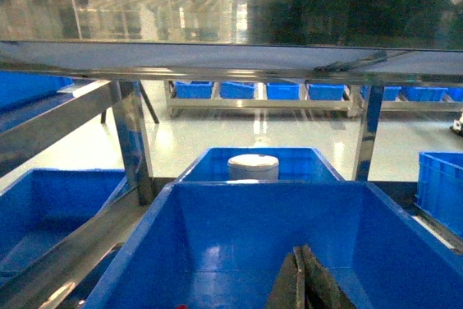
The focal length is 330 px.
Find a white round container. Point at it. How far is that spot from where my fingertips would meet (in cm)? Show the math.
Where the fingertips would meet: pixel (298, 266), depth ~ 10.0 cm
White round container: pixel (253, 165), depth ~ 89.4 cm
Forward = object depth - fingertip depth = 89.4 - 10.0 = 79.4 cm
Right of the fingertips ~ -5.4 cm
Down from the fingertips ~ -9.3 cm
Total distance = sqrt(forward**2 + right**2 + down**2) = sqrt(79.4**2 + (-5.4)**2 + (-9.3)**2) = 80.1 cm
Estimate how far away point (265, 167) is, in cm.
90.7
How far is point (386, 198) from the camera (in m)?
0.52
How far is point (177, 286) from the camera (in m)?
0.53
